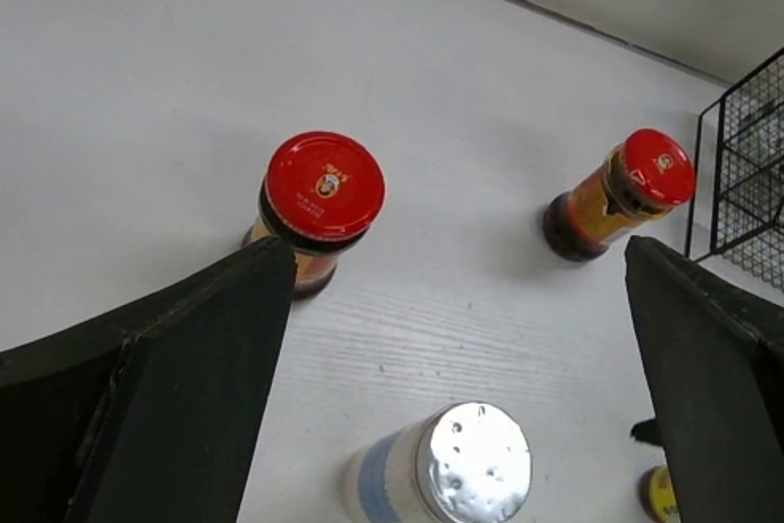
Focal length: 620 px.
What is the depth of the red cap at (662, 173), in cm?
46.1
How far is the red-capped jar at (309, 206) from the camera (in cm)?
33.0
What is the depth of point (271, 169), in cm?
33.1
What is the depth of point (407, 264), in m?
0.488
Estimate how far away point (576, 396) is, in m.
0.500
